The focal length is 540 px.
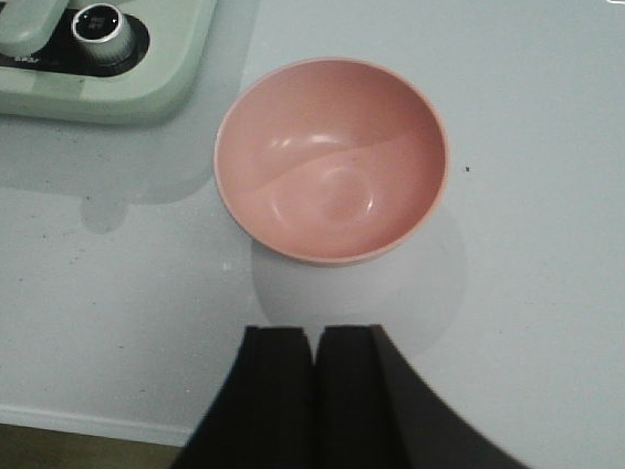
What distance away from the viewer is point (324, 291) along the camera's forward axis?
34.2cm

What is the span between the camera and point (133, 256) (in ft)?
1.16

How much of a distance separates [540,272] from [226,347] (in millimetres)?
199

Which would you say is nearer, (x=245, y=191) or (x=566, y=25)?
(x=245, y=191)

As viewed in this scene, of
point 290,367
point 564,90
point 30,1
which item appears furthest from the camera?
point 564,90

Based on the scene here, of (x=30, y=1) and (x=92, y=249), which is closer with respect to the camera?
(x=30, y=1)

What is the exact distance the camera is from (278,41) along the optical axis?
1.363 feet

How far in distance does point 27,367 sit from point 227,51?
25.8 cm

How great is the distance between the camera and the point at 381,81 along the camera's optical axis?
1.108 ft

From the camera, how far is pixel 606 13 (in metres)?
0.42

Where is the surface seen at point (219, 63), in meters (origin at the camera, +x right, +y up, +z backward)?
(-0.070, 0.129, -0.408)

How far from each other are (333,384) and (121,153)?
13.04 inches

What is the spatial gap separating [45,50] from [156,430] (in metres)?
0.24

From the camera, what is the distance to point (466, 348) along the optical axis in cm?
32.6

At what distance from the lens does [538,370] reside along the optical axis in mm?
321

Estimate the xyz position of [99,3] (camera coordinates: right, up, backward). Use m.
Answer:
(-0.141, 0.152, -0.356)

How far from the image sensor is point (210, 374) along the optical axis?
0.33 m

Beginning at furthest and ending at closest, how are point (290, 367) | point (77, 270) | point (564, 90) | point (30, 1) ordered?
point (564, 90) > point (77, 270) > point (30, 1) > point (290, 367)

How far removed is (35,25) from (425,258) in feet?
0.86

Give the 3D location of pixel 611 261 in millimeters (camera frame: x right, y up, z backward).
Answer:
(185, -17, -344)

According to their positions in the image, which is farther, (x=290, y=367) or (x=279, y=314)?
(x=279, y=314)

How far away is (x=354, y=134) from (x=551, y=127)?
5.48 inches

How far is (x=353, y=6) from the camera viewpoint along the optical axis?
427 millimetres
